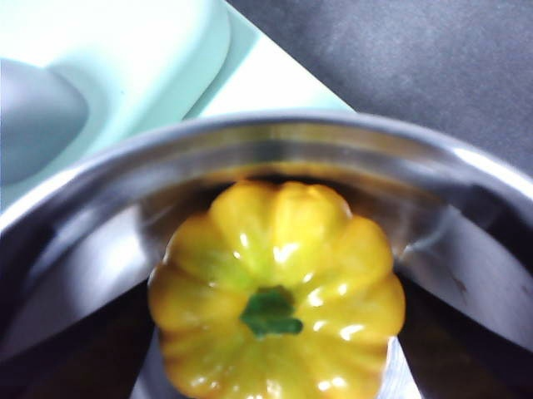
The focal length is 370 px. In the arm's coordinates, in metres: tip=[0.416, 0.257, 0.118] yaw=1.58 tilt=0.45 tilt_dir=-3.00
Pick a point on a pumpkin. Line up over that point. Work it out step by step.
Pumpkin: at (276, 291)
Going straight down, the gripper lands at: (276, 288)
Offset right in the picture ≈ 0.001 m
Offset up in the picture ≈ 0.002 m
Picture right, in the arm's axes = (cos(yaw), sin(yaw)) = (cos(1.58), sin(1.58)) = (-0.009, 1.000)
Picture up, in the arm's axes = (-sin(yaw), cos(yaw)) = (-1.000, -0.009)
Move = offset right * picture right + offset up * picture up = 0.001 * (-0.009, 1.000) + 0.002 * (-1.000, -0.009) = (-0.002, 0.001) m
Goal = tip + move = (0.416, 0.257) + (-0.002, 0.001) = (0.414, 0.258) m
Length of the move = sqrt((-0.002)^2 + 0.001^2) = 0.002 m
Lined up before the move (within 0.02 m)? 0.002 < 0.02, so yes
